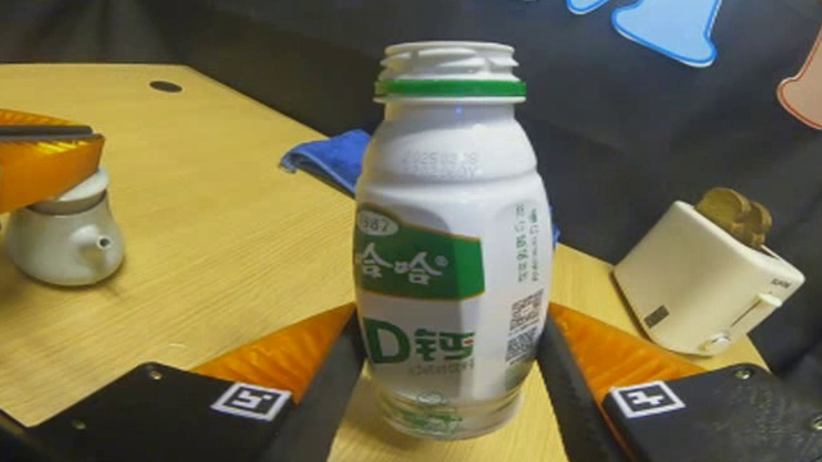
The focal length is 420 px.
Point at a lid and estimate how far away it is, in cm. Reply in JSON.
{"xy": [452, 69], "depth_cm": 10.1}
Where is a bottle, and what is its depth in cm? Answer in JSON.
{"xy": [452, 216], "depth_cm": 10.0}
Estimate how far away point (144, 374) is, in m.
0.07
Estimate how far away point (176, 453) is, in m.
0.05
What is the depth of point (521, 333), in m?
0.12
